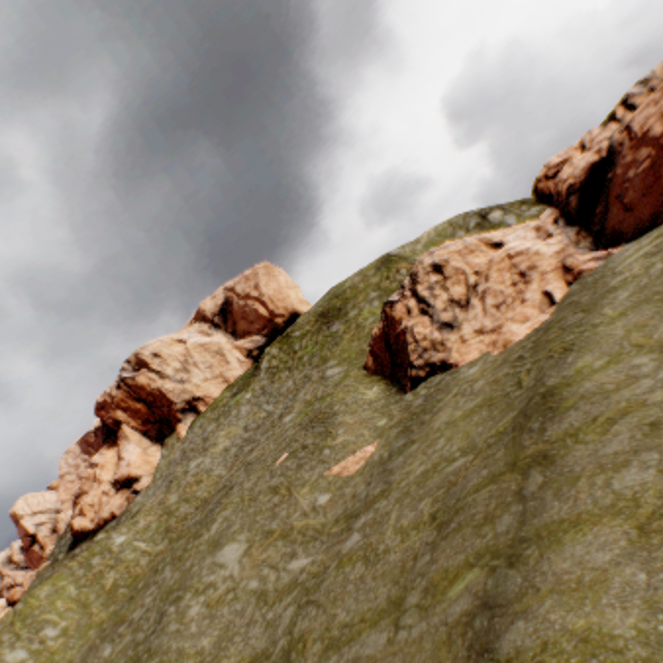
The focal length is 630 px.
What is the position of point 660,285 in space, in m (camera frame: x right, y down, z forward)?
(9.64, -1.21, 19.49)

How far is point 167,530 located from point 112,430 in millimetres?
33051

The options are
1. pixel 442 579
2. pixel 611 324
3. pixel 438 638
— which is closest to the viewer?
pixel 438 638

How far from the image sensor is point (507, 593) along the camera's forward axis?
36.6 feet

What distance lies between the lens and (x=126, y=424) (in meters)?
65.5

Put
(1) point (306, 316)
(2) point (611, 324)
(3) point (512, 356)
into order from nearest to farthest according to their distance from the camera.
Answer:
(2) point (611, 324), (3) point (512, 356), (1) point (306, 316)

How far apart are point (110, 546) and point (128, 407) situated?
29.0m

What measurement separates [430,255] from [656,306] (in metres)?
20.4

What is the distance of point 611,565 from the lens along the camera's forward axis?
31.8ft

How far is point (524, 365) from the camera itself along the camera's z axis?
22.6 meters

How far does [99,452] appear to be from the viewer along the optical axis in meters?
66.7

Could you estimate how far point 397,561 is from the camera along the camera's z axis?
16.6 meters

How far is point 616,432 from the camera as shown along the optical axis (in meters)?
13.4

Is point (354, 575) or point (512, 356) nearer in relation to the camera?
point (354, 575)

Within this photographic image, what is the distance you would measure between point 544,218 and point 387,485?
18.8 metres

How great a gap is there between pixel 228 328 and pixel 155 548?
117ft

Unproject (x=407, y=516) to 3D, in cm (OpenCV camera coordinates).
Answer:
(225, 570, 1870)

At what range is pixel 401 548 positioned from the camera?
1717cm

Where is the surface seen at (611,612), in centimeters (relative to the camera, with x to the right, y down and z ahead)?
(394, 403, 876)

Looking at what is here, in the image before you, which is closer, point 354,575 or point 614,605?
point 614,605

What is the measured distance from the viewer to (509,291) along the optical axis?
3097cm

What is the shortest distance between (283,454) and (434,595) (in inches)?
883
